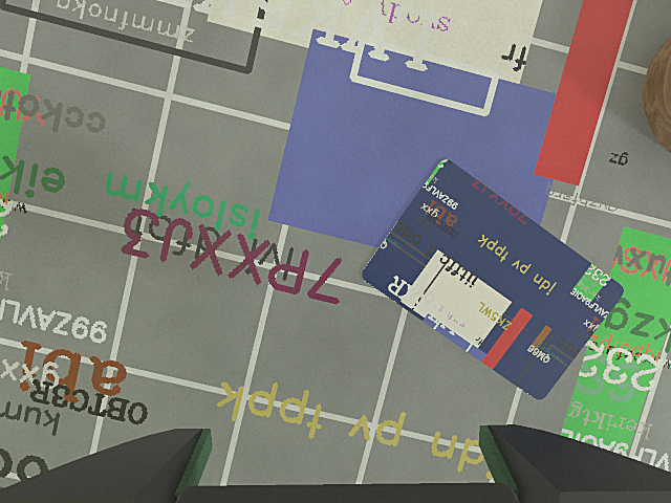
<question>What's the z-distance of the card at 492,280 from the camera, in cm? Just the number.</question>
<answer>19.0</answer>
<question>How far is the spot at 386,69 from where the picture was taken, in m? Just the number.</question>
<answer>0.182</answer>
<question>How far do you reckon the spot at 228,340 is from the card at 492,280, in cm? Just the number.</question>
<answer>10.1</answer>
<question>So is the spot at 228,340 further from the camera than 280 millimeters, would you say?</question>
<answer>no</answer>
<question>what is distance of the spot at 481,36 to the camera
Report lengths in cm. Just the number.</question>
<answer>18.1</answer>
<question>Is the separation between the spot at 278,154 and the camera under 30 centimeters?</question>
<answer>yes</answer>
